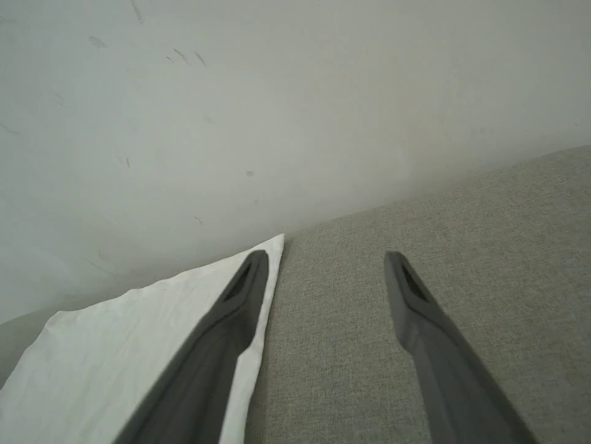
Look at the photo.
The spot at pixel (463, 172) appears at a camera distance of forty-one centimetres.
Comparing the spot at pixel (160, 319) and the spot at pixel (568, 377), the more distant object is the spot at pixel (160, 319).
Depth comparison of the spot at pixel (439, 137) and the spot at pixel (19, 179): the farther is the spot at pixel (19, 179).
